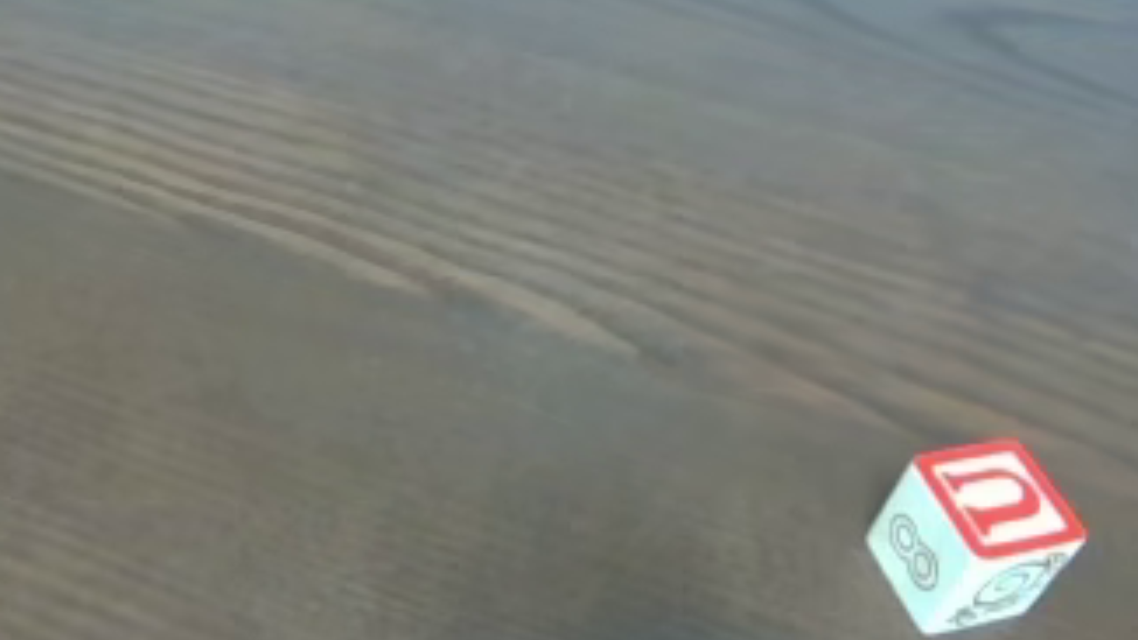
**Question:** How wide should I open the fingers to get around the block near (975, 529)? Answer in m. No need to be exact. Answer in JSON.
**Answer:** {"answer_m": 0.04}

